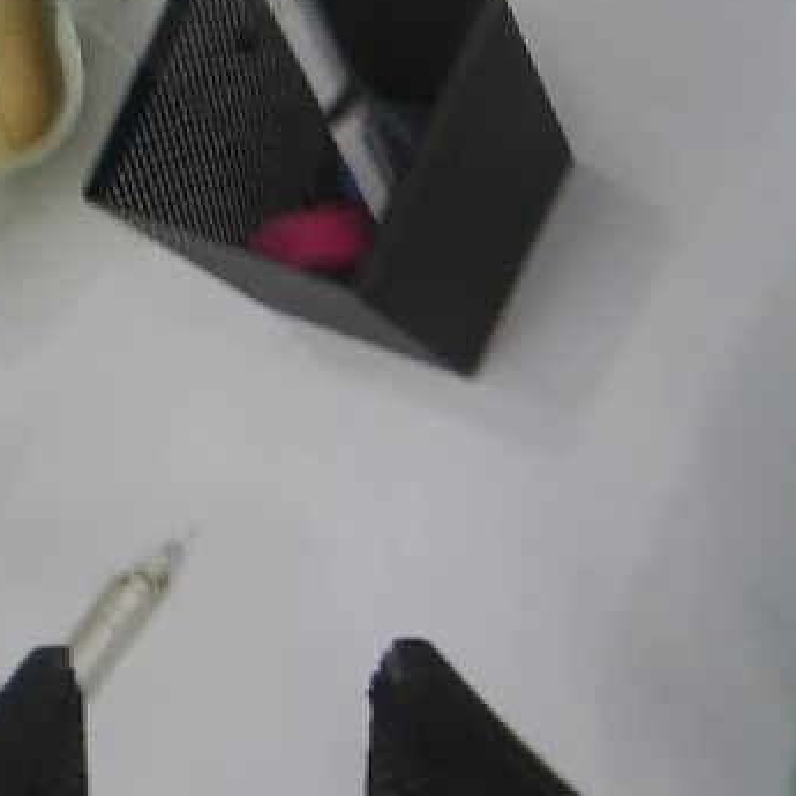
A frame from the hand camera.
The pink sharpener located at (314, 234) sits 0.20 m from the gripper's fingertips.
